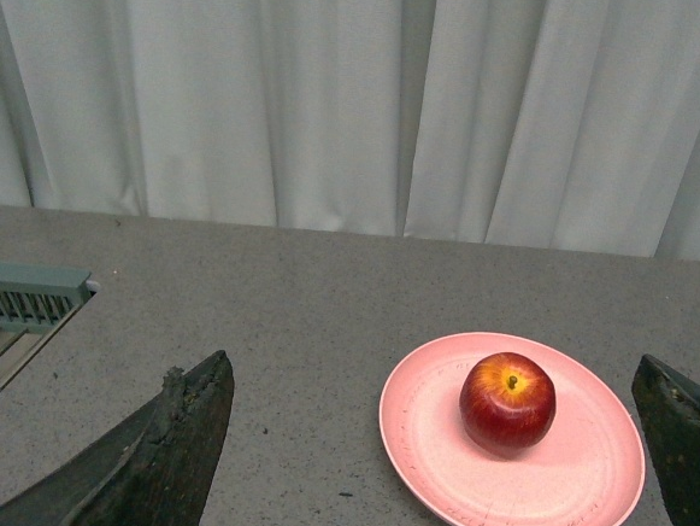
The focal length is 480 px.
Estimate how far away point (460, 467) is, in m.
0.402
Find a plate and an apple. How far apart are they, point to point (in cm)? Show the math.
Plate: pixel (558, 497), depth: about 38.4 cm
Apple: pixel (507, 393), depth: about 38.6 cm
Offset in the image plane: about 9.2 cm
Depth offset = 38.6 - 38.4 = 0.2 cm
Total distance = sqrt(offset in the image plane^2 + depth offset^2) = sqrt(9.2^2 + 0.2^2) = 9.2 cm
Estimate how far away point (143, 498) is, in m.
0.069
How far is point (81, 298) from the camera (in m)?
0.610
